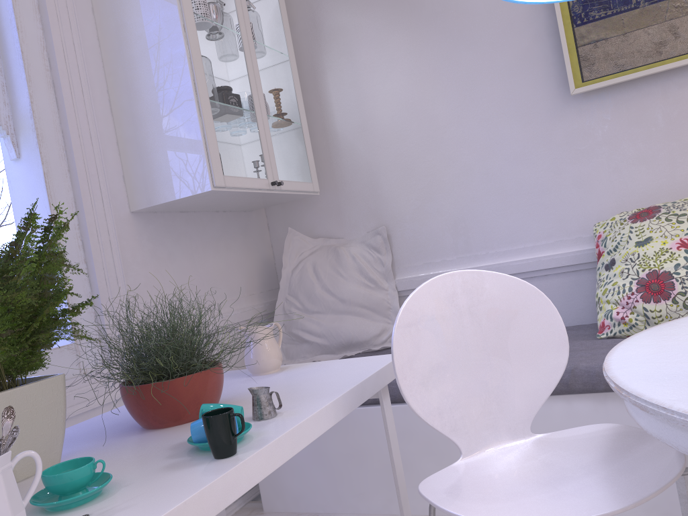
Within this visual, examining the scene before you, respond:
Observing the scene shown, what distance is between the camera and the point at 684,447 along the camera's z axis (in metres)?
0.85

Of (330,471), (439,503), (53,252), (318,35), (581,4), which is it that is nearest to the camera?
(439,503)

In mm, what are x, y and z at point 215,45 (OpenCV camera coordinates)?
(-480, -793, 2222)

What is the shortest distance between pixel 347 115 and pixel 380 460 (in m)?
1.59

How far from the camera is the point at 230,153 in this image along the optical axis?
7.20 ft

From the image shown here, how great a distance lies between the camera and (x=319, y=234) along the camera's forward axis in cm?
297

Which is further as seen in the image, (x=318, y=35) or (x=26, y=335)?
(x=318, y=35)

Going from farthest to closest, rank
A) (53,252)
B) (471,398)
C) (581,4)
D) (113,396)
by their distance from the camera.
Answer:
(581,4) → (113,396) → (471,398) → (53,252)

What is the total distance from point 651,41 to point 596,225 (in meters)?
0.72

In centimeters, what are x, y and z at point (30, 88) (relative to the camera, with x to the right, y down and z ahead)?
(-104, -56, 198)

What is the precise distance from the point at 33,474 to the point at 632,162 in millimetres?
2267

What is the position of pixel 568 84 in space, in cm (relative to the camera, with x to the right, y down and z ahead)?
(92, -71, 244)

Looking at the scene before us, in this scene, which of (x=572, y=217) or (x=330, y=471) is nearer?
(x=330, y=471)

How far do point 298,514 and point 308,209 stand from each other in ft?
4.65

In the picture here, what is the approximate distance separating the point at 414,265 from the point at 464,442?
4.96ft

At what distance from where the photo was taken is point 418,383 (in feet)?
4.16

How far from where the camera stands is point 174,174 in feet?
7.00

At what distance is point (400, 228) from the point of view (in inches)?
110

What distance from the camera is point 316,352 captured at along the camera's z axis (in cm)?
267

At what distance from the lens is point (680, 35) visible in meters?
2.21

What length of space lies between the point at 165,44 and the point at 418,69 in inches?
44.7

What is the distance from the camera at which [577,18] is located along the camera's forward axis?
92.5 inches
